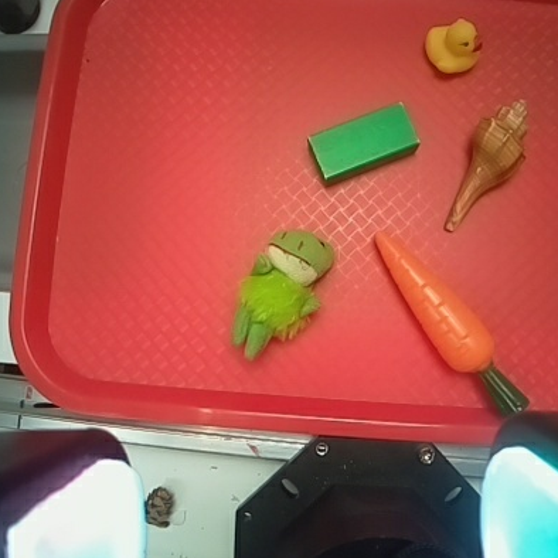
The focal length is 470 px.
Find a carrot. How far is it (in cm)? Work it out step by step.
Position in the image: (435, 306)
Endpoints: (429, 336), (468, 307)
Span in pixels = √((468 - 429)² + (336 - 307)²) = 49 px
Physical span ≈ 2.6 cm
Depth = focal length · physical span / span in pixels = 470 · 2.6 / 49 = 24.9 cm
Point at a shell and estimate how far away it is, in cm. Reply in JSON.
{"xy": [493, 159], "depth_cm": 26.3}
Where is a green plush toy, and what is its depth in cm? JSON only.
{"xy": [279, 292], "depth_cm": 24.6}
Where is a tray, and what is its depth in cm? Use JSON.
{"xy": [30, 198], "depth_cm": 27.9}
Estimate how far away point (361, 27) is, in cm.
29.8
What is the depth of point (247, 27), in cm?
30.0
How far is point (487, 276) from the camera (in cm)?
27.6
